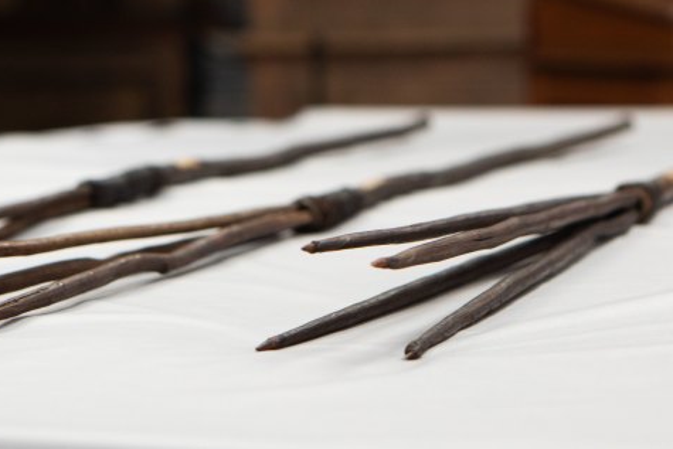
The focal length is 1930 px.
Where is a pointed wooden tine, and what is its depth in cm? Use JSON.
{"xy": [415, 291], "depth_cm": 114.9}
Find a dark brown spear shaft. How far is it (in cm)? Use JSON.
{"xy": [251, 230], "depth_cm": 133.8}
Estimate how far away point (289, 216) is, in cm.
138.8
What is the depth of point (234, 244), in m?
1.321
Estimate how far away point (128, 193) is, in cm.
156.5
